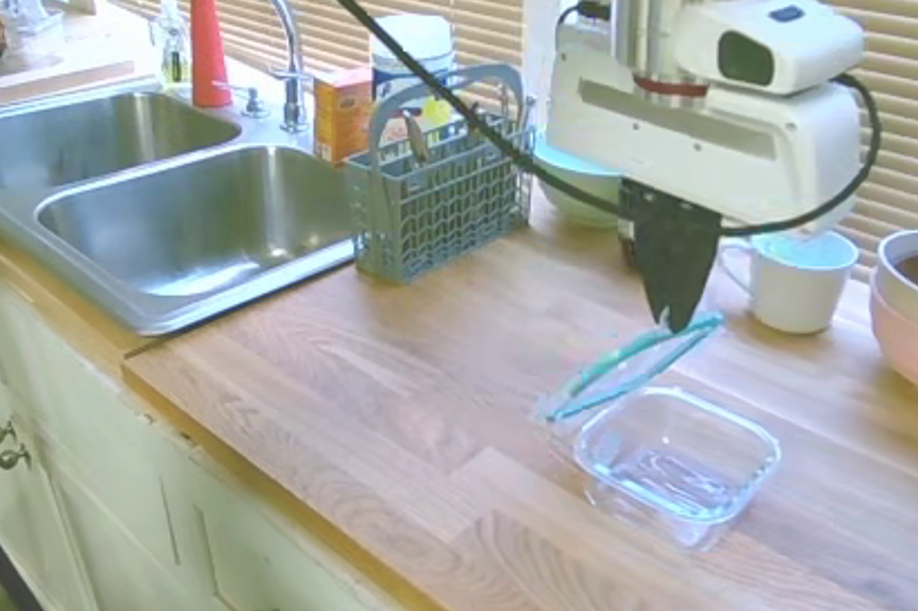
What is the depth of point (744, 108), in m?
0.441
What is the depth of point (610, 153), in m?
0.533
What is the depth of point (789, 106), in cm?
41.4
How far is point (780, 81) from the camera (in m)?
0.406
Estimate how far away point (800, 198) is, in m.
0.436
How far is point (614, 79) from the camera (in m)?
0.511
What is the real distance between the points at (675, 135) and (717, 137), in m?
0.029
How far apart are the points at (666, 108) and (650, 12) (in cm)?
6.7
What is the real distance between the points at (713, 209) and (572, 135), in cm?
10.7
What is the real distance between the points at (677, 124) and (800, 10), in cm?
8.7
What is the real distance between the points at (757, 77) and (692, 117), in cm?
6.4
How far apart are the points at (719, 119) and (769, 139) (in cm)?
3.1
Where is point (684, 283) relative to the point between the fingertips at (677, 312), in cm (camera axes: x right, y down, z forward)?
-0.3, -1.8, -3.0
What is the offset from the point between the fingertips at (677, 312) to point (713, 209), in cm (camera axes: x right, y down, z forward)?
0.5, -6.0, -6.5
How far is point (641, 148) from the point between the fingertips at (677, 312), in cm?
11.5
